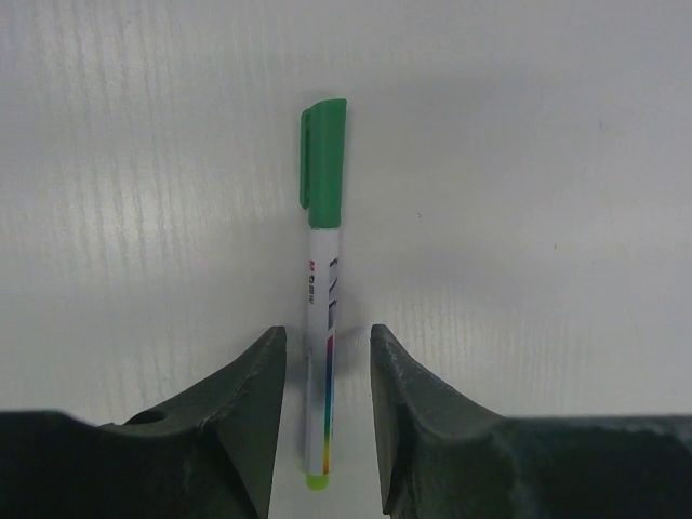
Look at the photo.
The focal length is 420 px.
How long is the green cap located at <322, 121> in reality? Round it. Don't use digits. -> Four centimetres.
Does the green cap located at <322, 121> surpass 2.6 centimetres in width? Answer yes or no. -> No.
